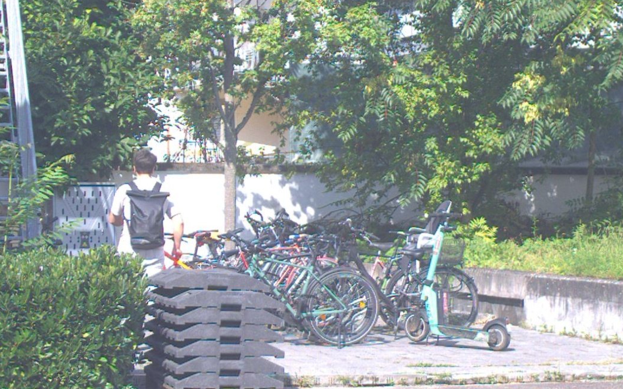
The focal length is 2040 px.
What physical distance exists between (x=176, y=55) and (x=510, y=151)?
5.72 m

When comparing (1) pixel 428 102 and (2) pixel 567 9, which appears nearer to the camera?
(2) pixel 567 9

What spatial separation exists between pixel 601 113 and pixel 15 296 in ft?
39.9

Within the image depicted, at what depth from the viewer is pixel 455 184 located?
78.2ft

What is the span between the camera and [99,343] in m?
13.9

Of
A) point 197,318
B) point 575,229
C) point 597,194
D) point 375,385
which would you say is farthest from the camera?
point 597,194

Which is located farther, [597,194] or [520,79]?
[597,194]

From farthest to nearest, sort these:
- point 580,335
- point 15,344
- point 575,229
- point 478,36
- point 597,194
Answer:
point 597,194
point 575,229
point 478,36
point 580,335
point 15,344

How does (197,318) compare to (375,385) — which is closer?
(197,318)

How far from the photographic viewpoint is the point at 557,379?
16648 millimetres

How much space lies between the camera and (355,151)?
93.1 ft

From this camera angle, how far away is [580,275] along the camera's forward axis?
20.8 m

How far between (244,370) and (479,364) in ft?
10.9

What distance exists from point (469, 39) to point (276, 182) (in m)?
5.16

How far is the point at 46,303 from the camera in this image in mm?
13715

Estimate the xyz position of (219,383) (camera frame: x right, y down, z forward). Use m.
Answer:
(-0.65, 1.32, 14.32)

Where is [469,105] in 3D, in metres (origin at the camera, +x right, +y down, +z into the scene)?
(1.81, -1.02, 23.51)

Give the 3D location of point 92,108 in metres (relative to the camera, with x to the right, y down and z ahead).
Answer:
(-2.80, -1.09, 26.10)

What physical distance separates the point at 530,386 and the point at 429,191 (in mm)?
7670

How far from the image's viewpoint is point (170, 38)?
27068mm

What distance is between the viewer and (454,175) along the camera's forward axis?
78.3 feet

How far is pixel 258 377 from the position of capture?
47.4 ft

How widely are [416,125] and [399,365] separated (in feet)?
23.5
